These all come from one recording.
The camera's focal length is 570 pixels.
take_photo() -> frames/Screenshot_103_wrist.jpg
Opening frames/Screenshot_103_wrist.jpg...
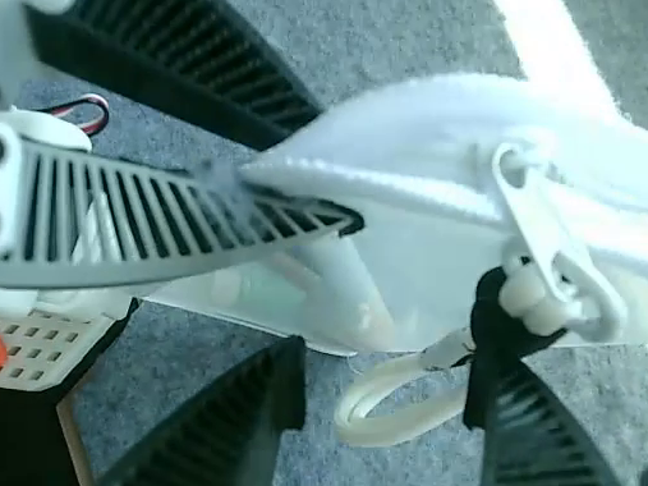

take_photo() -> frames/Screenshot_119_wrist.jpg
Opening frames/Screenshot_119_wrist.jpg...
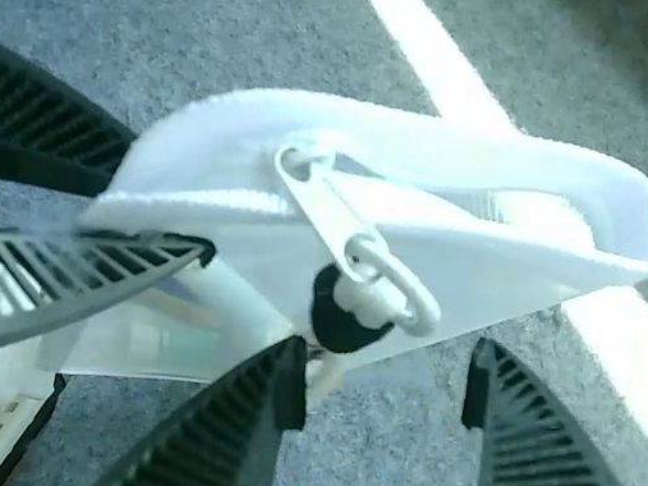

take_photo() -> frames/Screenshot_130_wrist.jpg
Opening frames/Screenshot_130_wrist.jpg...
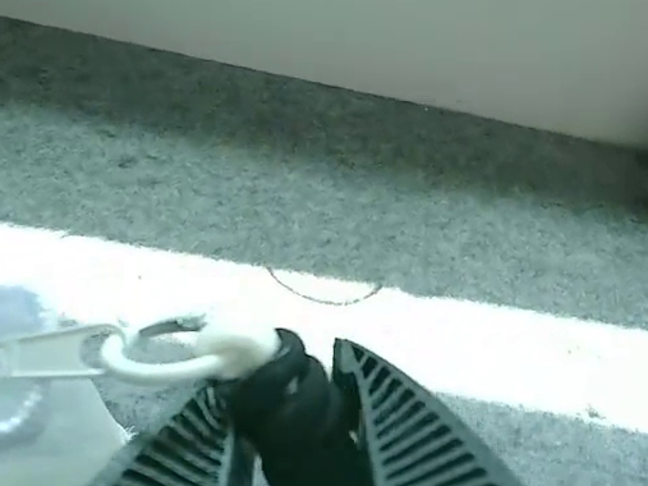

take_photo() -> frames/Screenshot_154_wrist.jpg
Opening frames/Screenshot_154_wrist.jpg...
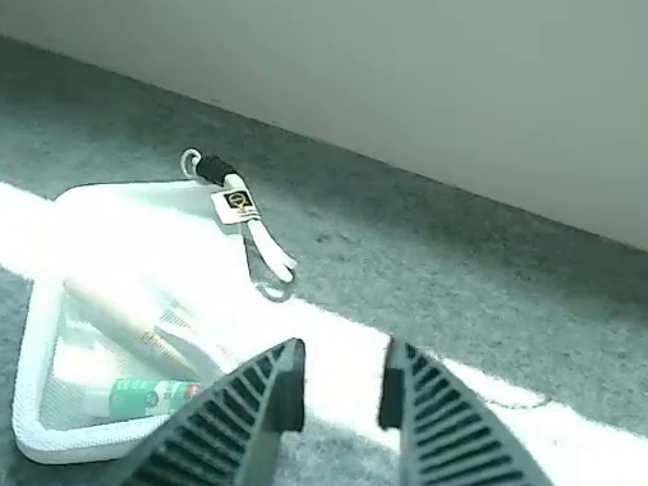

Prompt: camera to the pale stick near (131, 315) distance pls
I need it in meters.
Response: 0.356 m or so.

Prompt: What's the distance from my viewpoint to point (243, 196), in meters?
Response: 0.421 m.

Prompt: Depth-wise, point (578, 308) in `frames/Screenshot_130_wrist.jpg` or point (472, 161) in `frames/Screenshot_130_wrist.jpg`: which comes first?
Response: The closer one is point (578, 308) in `frames/Screenshot_130_wrist.jpg`.

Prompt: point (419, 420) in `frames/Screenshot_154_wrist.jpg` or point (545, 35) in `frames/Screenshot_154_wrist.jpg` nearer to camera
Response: Point (419, 420) in `frames/Screenshot_154_wrist.jpg` is in front.

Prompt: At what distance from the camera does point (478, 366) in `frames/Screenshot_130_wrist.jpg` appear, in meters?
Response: Roughly 0.337 m.

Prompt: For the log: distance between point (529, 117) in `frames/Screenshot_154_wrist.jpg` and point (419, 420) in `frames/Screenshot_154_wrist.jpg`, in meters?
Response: I get 0.416 m.

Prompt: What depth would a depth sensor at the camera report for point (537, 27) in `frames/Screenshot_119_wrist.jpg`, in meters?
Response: Around 0.405 m.

